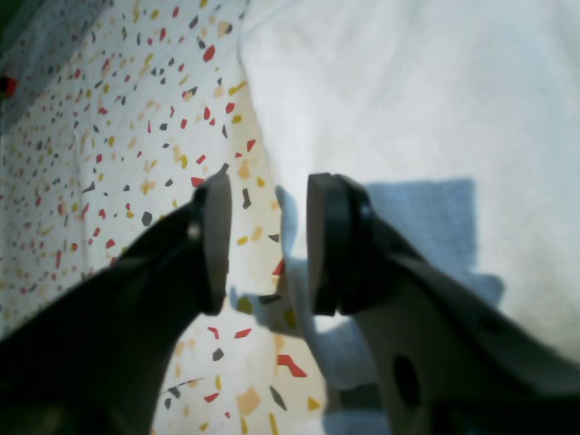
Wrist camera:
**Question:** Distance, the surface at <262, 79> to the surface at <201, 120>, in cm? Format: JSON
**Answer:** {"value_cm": 10.7}

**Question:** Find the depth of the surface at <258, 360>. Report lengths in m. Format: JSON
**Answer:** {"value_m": 0.206}

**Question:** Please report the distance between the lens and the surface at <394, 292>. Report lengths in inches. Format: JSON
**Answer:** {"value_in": 3.1}

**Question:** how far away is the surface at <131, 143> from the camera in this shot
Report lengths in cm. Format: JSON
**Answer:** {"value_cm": 31.6}

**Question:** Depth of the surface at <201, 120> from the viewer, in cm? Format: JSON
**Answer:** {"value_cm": 26.9}

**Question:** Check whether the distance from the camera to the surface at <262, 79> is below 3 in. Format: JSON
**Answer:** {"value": false}

